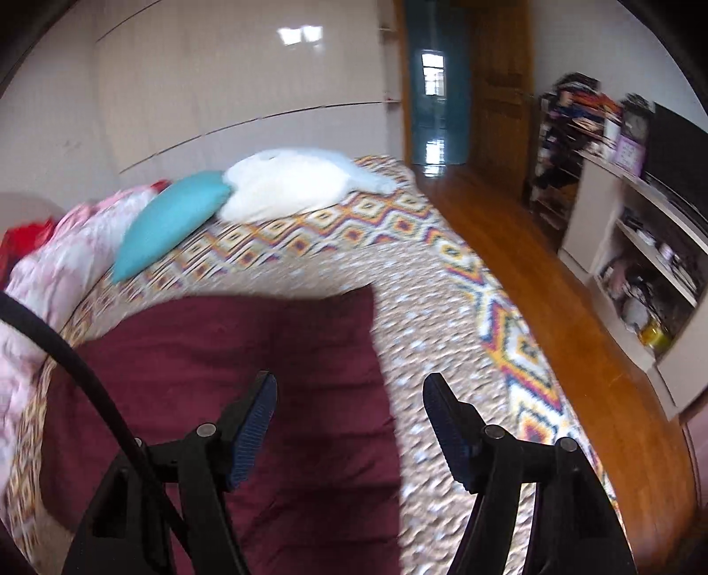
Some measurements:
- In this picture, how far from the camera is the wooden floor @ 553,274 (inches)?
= 48.2
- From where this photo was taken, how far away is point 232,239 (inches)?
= 25.2
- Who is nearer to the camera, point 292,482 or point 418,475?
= point 292,482
